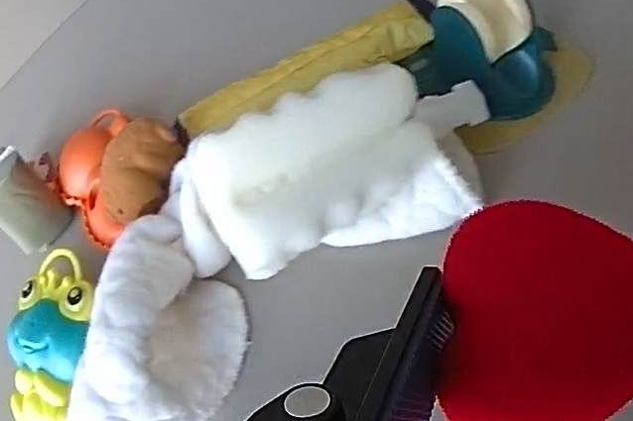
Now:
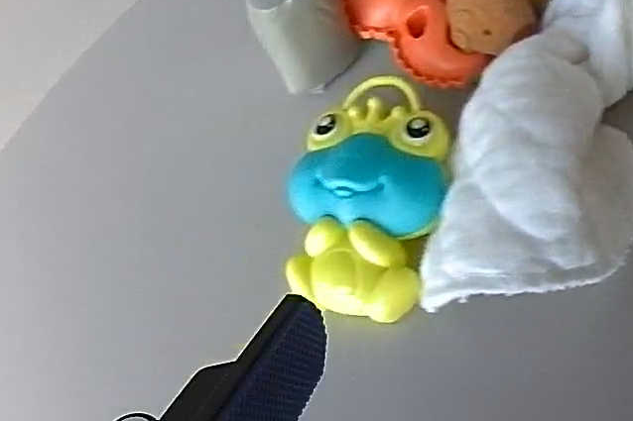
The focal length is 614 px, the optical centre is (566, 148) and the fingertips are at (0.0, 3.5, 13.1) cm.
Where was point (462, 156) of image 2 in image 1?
[90, 324]
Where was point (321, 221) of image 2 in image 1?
[21, 368]
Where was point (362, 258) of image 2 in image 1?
[44, 399]
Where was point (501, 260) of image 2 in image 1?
[92, 416]
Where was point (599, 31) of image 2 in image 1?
[183, 213]
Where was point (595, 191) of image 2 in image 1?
[175, 359]
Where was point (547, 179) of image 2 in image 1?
[115, 356]
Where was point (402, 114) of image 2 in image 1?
[68, 283]
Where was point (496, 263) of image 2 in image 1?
[89, 418]
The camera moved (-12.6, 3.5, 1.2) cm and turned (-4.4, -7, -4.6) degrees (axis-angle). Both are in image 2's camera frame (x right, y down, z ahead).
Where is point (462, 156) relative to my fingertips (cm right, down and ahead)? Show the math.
In image 1: (90, 324)
Lens distortion: too large to triangulate
Depth: about 18.2 cm
Right of the camera = (x - centre x) * depth / focal length = (462 - 566) * 18.2 / 614 = -3.1 cm
Down from the camera = (y - centre y) * depth / focal length = (156 - 148) * 18.2 / 614 = 0.2 cm
Offset = (right, down, depth) - fingertips = (-3.1, 0.2, 18.2) - (0.0, 3.5, 13.1) = (-3.1, -3.3, 5.1) cm
Would closing now pinch that exact spot? no
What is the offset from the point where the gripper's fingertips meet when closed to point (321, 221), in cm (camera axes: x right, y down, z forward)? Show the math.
In image 1: (21, 368)
Lens distortion: too large to triangulate
Depth: about 17.8 cm
Right of the camera: about -7.6 cm
Down from the camera: about 2.3 cm
Offset = (right, down, depth) - fingertips = (-7.6, 2.3, 17.8) - (0.0, 3.5, 13.1) = (-7.6, -1.2, 4.7) cm
Would closing now pinch that exact spot? no
